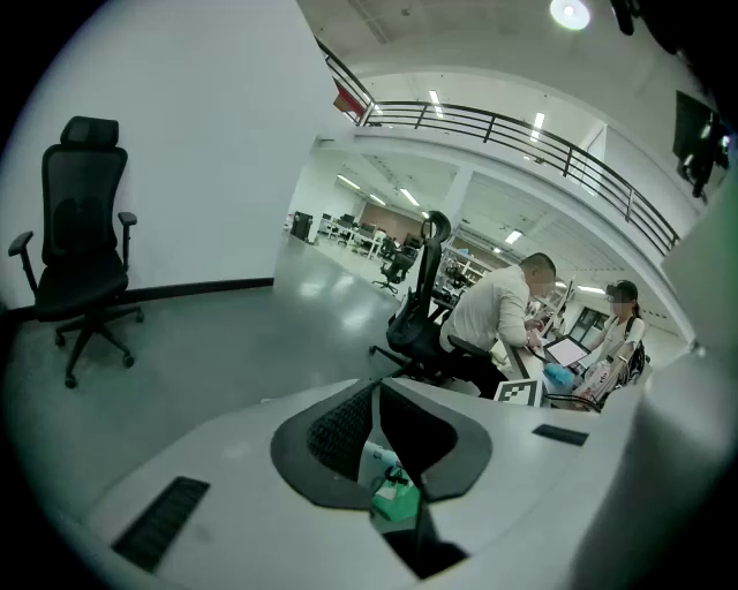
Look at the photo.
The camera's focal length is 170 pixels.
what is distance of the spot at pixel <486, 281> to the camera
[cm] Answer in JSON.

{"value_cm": 89.7}

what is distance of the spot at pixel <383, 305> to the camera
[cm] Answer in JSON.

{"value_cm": 271.1}

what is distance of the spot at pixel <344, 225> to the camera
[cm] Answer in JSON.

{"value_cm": 518.8}

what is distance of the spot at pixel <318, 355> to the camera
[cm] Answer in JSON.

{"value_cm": 124.0}

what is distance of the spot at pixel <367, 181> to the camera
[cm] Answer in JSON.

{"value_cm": 522.8}

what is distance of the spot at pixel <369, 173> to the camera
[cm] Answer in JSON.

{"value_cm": 484.1}

